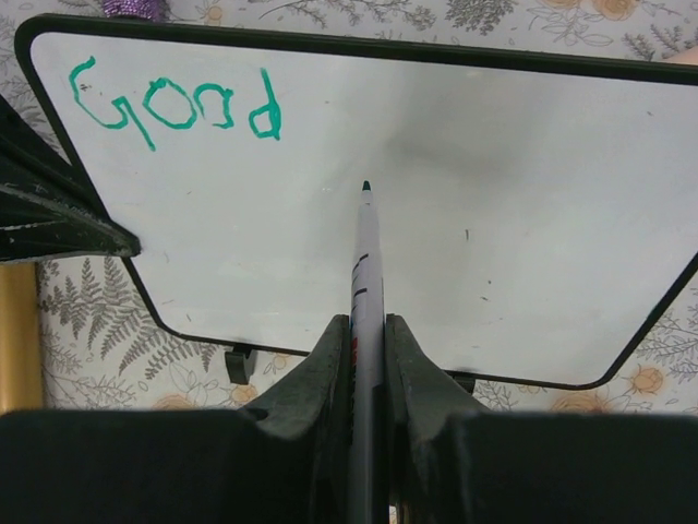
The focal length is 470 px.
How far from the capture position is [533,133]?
179 mm

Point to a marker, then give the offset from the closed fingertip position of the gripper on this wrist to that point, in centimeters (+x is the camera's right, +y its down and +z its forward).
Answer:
(366, 262), offset (0.0, -2.0, -0.2)

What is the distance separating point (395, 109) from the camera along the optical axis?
0.596ft

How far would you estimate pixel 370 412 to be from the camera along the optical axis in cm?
10.1

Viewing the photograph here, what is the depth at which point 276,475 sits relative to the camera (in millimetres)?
49

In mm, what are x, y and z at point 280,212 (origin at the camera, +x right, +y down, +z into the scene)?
(-33, -24, 231)

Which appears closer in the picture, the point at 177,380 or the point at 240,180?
the point at 240,180

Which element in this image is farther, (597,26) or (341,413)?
(597,26)

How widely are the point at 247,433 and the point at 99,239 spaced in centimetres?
25.2

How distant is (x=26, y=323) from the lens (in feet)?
1.135

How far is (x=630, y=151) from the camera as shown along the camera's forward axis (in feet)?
0.579

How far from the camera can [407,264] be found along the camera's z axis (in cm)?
24.3

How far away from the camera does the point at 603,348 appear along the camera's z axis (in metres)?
0.268

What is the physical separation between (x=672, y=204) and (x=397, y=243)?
4.75 inches

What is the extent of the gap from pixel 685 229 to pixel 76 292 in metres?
0.392

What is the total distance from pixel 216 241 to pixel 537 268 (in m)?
0.166

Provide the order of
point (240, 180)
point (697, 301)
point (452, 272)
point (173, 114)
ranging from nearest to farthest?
1. point (173, 114)
2. point (240, 180)
3. point (452, 272)
4. point (697, 301)

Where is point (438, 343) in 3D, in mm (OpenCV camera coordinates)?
(56, 50, 288)
